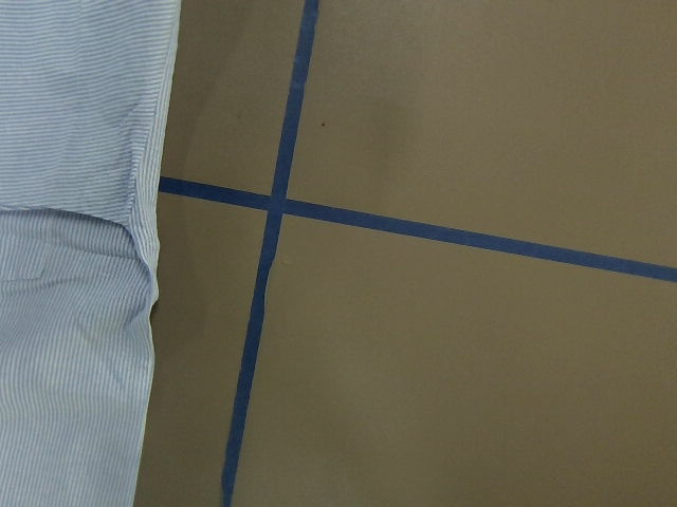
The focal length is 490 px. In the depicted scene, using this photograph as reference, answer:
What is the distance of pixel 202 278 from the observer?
32.1 centimetres

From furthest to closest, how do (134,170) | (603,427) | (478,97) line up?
1. (603,427)
2. (478,97)
3. (134,170)

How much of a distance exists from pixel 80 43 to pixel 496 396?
1.163ft

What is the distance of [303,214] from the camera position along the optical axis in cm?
32.4

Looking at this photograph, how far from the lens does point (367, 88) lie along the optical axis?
1.051ft

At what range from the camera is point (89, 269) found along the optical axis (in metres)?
0.304

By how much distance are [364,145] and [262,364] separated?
0.532 ft

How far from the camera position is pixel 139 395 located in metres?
0.317

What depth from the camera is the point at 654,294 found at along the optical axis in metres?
0.351

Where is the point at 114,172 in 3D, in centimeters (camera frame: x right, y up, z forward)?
(-13.7, 4.8, 29.8)

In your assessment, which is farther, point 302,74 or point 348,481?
point 348,481

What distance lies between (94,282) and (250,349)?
0.106 metres

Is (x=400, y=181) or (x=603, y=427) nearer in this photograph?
(x=400, y=181)

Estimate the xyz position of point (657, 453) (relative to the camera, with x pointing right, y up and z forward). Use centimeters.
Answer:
(23.7, -15.1, 36.3)

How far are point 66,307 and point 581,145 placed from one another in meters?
0.352

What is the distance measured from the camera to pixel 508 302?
341 millimetres

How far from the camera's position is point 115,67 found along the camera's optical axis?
0.956 feet

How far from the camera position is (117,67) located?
0.956ft

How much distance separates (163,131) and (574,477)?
0.375 metres

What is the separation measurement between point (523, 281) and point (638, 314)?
0.298 feet

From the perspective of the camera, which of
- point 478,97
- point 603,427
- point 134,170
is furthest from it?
point 603,427

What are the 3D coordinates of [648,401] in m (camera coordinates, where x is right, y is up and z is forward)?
(0.227, -0.111, 0.358)

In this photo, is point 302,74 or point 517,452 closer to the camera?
point 302,74
